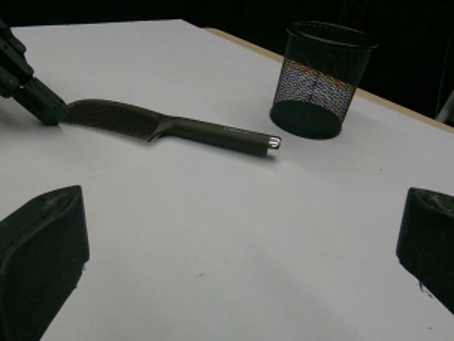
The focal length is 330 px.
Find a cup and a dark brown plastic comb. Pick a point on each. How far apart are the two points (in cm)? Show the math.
Cup: at (327, 50), depth ≈ 28.9 cm
Dark brown plastic comb: at (123, 118), depth ≈ 31.4 cm
Gap in the image plane ≈ 19.8 cm
Depth gap = 31.4 − 28.9 = 2.5 cm
Total distance = √(gap in the image plane² + depth gap²) = √(19.8² + 2.5²) = 20.0 cm
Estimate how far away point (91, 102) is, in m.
0.34
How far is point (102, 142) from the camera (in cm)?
29.1
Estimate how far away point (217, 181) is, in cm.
26.7
